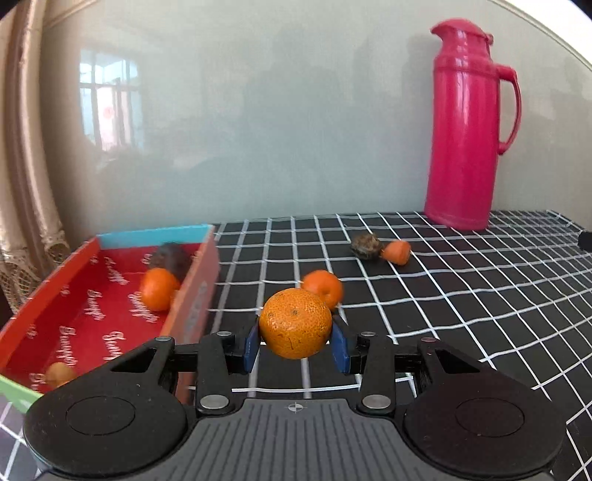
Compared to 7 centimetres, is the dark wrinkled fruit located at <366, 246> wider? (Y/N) N
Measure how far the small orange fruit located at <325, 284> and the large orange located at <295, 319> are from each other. Approximately 13 centimetres
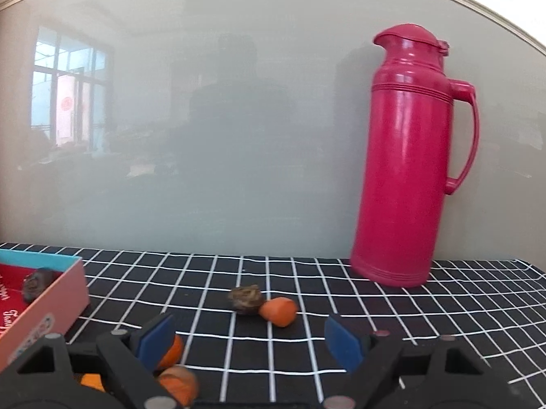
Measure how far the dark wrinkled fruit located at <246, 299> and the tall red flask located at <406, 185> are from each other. Approximately 26 centimetres
